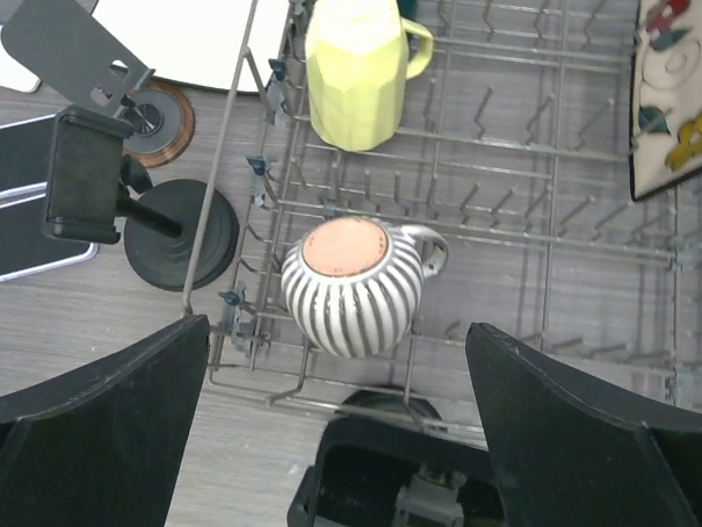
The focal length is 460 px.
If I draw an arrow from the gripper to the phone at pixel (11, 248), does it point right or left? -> left
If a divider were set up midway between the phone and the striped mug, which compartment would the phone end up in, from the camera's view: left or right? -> left
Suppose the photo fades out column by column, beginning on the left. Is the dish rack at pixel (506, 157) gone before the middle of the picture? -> no
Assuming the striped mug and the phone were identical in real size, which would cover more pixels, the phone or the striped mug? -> the striped mug
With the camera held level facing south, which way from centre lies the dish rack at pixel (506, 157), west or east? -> west
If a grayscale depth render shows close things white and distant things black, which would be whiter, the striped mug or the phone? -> the striped mug
